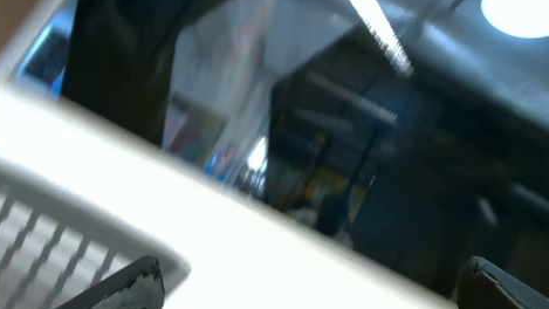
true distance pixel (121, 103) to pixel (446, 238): 2.67 m.
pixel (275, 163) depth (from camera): 2.94 m.
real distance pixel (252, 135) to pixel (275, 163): 0.28 m.
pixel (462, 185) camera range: 2.95 m.
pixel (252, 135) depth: 2.93 m.
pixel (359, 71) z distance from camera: 3.00 m.
